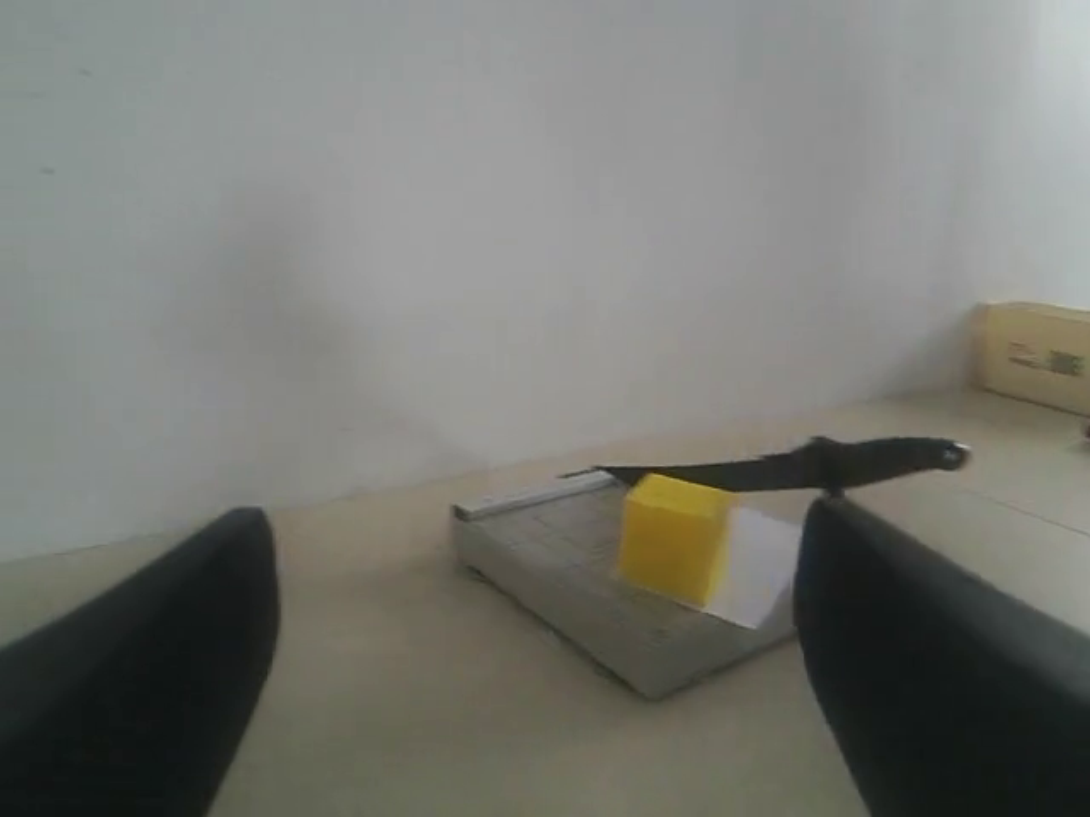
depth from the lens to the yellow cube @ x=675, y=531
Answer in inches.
Around 21.6 inches.
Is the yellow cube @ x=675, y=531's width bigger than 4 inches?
No
